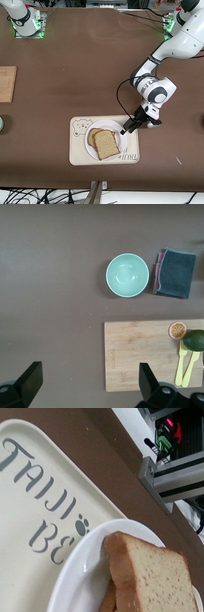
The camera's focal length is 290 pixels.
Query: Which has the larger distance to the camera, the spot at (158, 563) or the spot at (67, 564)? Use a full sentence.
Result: Out of the spot at (158, 563) and the spot at (67, 564), the one further from the camera is the spot at (158, 563).
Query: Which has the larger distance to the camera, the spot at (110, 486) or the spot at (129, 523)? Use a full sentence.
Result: Out of the spot at (110, 486) and the spot at (129, 523), the one further from the camera is the spot at (110, 486).
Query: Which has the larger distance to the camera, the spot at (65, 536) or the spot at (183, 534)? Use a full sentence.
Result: Out of the spot at (65, 536) and the spot at (183, 534), the one further from the camera is the spot at (183, 534).
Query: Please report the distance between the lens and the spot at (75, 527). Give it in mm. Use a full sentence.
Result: The picture puts the spot at (75, 527) at a depth of 257 millimeters.
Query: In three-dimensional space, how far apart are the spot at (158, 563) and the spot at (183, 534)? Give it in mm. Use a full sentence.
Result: distance from the spot at (158, 563) to the spot at (183, 534) is roughly 224 millimeters
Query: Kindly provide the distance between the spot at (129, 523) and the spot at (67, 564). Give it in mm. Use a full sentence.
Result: The spot at (129, 523) and the spot at (67, 564) sit about 90 millimeters from each other.
